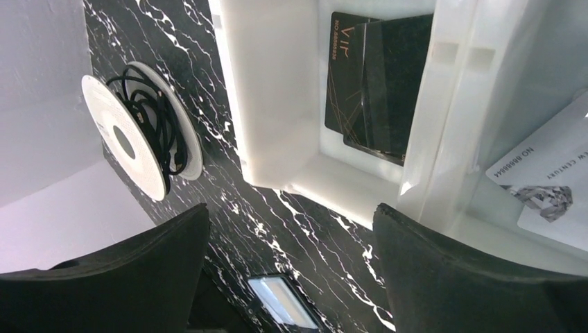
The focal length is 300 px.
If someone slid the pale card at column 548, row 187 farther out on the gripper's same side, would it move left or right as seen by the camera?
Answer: Right
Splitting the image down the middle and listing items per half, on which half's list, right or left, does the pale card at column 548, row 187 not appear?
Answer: Left
